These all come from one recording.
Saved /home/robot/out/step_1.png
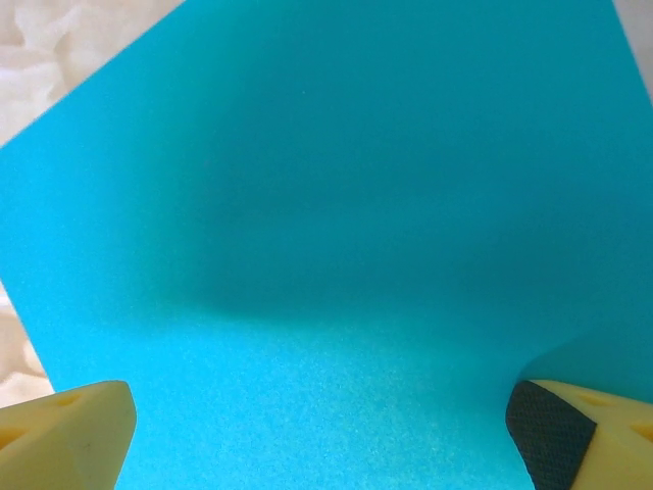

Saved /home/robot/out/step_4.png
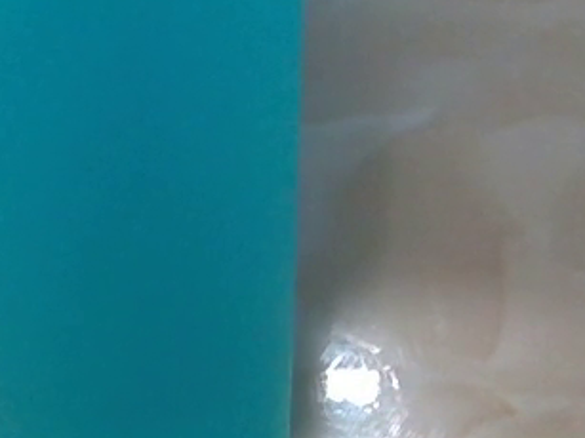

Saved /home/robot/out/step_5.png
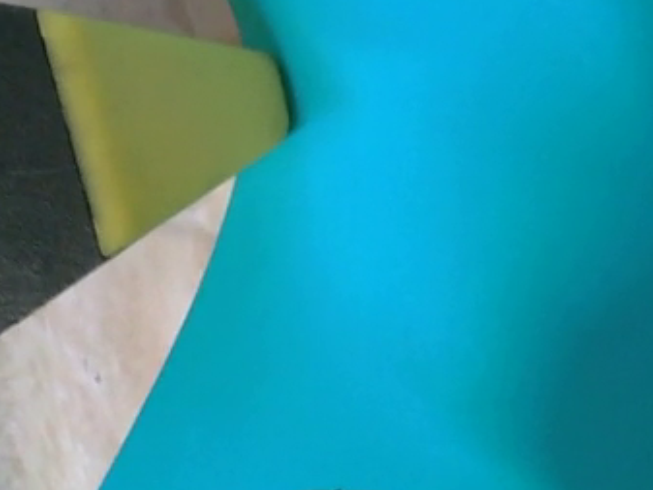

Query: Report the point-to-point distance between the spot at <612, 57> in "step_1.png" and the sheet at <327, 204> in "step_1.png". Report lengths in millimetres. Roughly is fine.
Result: 64 millimeters
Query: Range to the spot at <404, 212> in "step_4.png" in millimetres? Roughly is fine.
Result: 79 millimeters
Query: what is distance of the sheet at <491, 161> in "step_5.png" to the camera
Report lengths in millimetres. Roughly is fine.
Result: 97 millimeters
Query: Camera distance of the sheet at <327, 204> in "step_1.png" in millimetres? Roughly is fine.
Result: 98 millimeters
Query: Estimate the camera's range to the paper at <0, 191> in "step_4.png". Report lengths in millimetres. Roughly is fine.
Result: 85 millimeters
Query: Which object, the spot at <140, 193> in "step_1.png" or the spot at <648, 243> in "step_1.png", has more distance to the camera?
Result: The spot at <140, 193> in "step_1.png"
